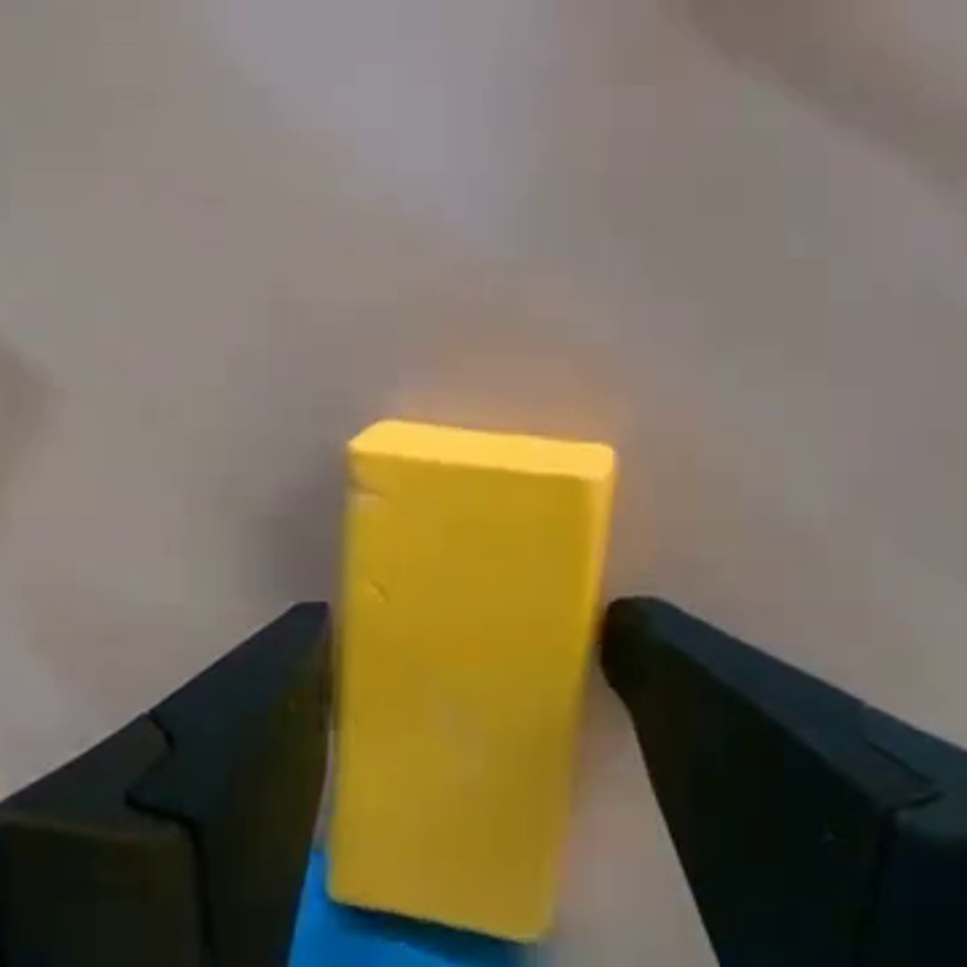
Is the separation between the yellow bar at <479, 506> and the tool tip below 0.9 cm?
no
